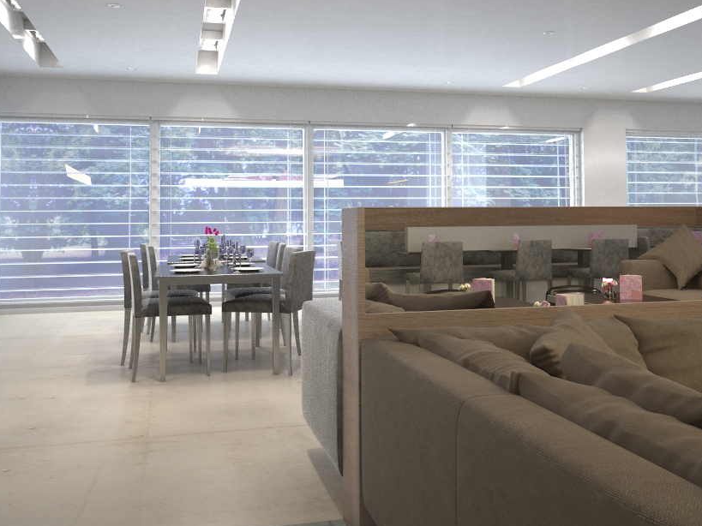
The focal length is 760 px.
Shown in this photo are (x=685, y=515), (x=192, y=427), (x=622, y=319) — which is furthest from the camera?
(x=192, y=427)

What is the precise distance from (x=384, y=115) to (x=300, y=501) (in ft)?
22.1

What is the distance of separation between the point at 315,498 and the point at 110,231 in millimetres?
6372

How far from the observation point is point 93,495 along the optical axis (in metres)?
2.82

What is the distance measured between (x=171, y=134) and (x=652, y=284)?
22.3ft

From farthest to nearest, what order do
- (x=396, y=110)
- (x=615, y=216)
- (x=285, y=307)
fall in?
(x=396, y=110) → (x=285, y=307) → (x=615, y=216)

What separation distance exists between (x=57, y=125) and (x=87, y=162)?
0.51 metres

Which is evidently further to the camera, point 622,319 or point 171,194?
point 171,194

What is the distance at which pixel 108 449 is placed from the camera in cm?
336

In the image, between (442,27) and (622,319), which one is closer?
(622,319)

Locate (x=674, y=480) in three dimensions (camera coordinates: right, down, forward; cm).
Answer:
(43, 29, 102)

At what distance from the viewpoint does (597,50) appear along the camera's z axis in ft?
23.1

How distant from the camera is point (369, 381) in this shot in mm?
2177

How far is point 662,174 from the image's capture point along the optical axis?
1001 cm

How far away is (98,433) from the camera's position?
360 centimetres

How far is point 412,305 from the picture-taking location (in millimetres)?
2346

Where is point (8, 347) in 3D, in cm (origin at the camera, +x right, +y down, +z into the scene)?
(-263, 64, 603)

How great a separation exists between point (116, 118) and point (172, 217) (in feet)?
4.09

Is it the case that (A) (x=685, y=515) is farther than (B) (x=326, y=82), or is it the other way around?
(B) (x=326, y=82)

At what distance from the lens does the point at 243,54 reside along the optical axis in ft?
22.7

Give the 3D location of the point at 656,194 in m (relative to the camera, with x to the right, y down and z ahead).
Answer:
(4.10, -0.92, 10.01)

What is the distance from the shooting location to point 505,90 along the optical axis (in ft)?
29.2

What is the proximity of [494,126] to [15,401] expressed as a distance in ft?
21.8
